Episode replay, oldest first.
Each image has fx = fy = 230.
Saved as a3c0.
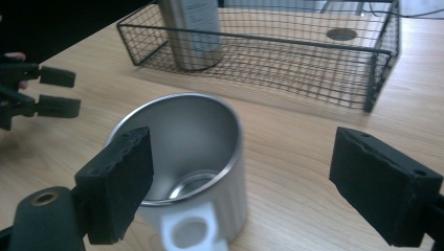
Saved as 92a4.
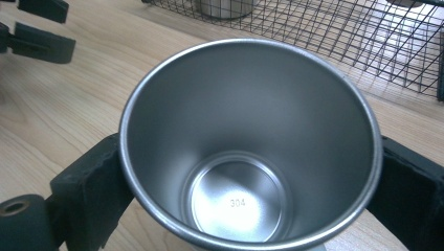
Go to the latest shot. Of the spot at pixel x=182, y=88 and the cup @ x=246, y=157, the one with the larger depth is the cup @ x=246, y=157.
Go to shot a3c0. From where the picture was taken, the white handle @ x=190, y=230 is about 123mm away.
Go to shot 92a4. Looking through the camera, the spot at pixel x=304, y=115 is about 97mm away.
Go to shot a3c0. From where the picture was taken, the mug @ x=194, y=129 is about 193mm away.
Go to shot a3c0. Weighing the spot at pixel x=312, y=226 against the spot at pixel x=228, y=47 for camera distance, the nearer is the spot at pixel x=312, y=226.
